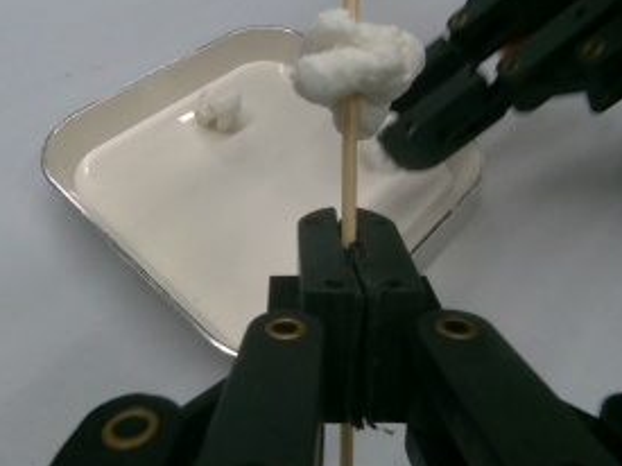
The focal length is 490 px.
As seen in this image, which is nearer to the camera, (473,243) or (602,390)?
(602,390)

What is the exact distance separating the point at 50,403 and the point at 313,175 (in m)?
0.137

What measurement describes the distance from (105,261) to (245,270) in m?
0.056

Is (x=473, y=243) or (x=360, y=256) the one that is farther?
(x=473, y=243)

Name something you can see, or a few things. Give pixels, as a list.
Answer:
- thin wooden skewer (349,166)

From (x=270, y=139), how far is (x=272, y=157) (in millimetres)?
12

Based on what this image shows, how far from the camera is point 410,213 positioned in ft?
0.712

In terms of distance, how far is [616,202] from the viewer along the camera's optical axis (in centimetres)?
23.5

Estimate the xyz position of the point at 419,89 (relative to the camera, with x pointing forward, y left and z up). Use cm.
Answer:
(18.8, -4.1, 5.5)

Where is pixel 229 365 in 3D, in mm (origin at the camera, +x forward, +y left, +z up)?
(171, 29, -46)

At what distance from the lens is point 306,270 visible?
0.279ft

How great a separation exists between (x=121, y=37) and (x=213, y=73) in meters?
0.070

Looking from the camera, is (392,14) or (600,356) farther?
(392,14)

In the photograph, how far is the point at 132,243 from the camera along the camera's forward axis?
19.5 cm

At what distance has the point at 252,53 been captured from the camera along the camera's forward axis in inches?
10.46

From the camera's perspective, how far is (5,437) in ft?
0.495

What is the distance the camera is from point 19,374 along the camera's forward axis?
162mm

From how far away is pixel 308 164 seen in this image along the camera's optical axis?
0.229 m
